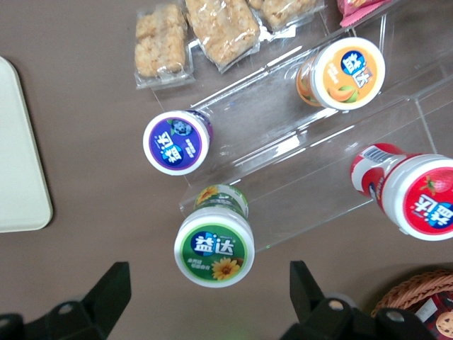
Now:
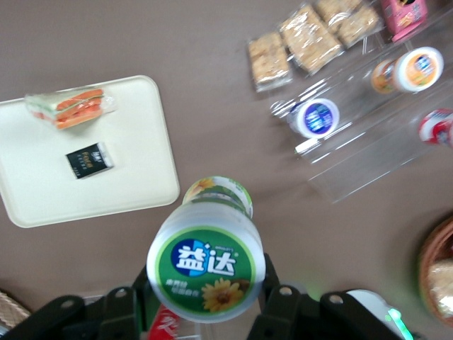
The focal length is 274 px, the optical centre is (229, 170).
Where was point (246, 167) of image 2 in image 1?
[140, 189]
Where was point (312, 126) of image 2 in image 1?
[166, 155]
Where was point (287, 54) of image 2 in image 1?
[189, 38]
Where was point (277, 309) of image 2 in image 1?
on the gripper
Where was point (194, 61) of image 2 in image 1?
[67, 38]
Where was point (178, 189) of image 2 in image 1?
[50, 210]
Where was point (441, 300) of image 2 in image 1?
out of view
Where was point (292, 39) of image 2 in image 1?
[197, 15]
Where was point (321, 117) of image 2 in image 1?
[179, 142]
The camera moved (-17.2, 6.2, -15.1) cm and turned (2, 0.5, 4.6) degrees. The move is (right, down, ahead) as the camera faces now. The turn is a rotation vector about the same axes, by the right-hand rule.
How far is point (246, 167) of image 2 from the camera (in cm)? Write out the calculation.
Same point in image 1: (140, 189)
Lens distortion: small
Without the rotation = (140, 189) rotated by (-2, -0.5, -4.6) degrees = (139, 206)
Parallax in x = 139 − 246 = -107 px
Pixels from centre = 139 − 229 = -90 px
Depth = (focal length × move right − pixels from centre × move ahead) / parallax = (274 × (-17.2) − (-90) × (-15.1)) / (-107) = (-4712.8 − 1359) / (-107) = -6071.8 / (-107) = 56.7 cm
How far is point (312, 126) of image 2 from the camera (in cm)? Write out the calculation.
Same point in image 1: (166, 155)
Lens distortion: small
Without the rotation = (166, 155) rotated by (-2, -0.5, -4.6) degrees = (163, 170)
Parallax in x = 163 − 312 = -149 px
Pixels from centre = 163 − 229 = -66 px
Depth = (focal length × move right − pixels from centre × move ahead) / parallax = (274 × (-17.2) − (-66) × (-15.1)) / (-149) = (-4712.8 − 996.6) / (-149) = -5709.4 / (-149) = 38.3 cm
